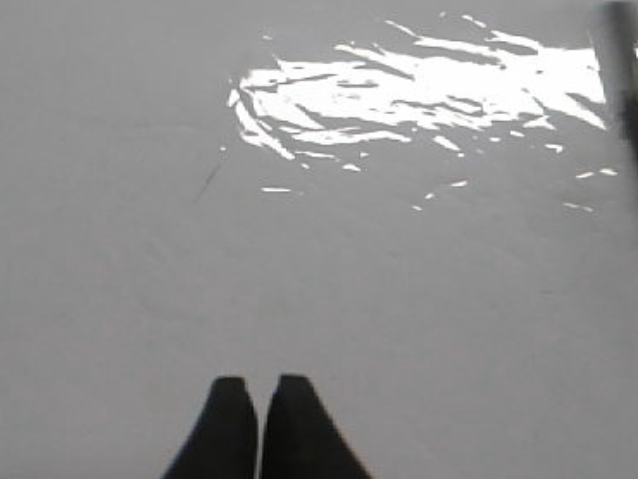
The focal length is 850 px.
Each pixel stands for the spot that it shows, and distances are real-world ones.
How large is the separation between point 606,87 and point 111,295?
0.19 meters

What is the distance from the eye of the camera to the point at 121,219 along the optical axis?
284 mm

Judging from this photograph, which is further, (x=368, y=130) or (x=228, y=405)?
(x=368, y=130)

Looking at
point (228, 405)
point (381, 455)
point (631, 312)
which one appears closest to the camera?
point (228, 405)

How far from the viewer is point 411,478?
0.27 m

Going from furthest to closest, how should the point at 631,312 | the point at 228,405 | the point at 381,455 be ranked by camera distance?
the point at 631,312, the point at 381,455, the point at 228,405

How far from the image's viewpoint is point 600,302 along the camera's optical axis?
11.53 inches

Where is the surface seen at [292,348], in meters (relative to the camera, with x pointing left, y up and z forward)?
(0.009, -0.035, 0.276)

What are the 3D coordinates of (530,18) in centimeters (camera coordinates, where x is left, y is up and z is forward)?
(-8.0, 8.4, 32.7)

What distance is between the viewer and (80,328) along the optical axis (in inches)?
10.67

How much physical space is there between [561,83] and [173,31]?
145 millimetres

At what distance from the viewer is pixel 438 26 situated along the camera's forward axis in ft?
1.05

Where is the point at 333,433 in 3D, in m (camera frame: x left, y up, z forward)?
(-0.002, -0.022, 0.097)

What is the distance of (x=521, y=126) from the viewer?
1.021 feet

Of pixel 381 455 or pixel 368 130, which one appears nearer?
pixel 381 455

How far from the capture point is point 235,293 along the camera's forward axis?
27.9 centimetres

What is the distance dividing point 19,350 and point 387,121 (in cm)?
14.8

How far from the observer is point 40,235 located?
27.9cm

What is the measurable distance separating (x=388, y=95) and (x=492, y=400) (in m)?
0.11

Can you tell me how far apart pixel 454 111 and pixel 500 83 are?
0.02 metres

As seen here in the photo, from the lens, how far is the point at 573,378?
28.5 cm

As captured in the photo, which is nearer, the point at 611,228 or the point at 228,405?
the point at 228,405

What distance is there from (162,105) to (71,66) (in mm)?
37
